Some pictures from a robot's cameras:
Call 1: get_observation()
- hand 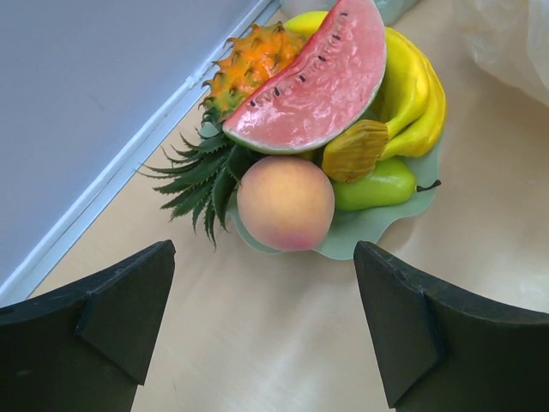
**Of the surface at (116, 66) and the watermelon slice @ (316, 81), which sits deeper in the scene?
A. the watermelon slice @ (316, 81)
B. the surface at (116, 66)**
B. the surface at (116, 66)

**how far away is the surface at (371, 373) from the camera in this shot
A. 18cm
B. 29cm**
B. 29cm

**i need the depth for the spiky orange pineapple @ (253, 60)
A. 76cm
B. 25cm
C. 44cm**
B. 25cm

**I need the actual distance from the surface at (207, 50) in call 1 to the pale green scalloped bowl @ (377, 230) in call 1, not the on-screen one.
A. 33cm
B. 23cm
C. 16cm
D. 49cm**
A. 33cm

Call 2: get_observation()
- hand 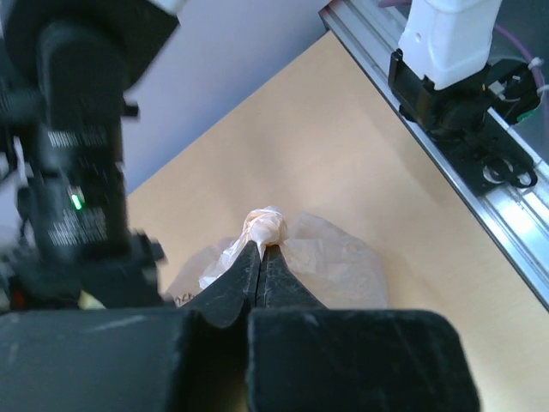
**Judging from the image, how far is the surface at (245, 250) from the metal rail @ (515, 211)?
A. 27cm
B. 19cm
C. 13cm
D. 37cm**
D. 37cm

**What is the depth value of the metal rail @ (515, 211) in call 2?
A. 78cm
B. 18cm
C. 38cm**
C. 38cm

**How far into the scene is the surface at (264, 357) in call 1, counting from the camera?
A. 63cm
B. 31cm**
B. 31cm

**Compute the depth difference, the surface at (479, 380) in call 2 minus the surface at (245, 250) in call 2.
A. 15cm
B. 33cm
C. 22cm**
C. 22cm

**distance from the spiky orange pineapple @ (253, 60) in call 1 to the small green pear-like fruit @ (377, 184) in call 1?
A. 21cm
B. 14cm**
B. 14cm

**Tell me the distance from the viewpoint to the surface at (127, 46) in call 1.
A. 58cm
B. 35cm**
B. 35cm

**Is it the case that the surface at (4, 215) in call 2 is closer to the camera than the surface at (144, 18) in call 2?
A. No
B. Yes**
A. No

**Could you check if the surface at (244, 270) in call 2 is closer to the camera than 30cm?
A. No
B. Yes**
B. Yes

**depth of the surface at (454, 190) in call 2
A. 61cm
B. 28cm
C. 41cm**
C. 41cm

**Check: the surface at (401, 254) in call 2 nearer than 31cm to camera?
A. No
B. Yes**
A. No

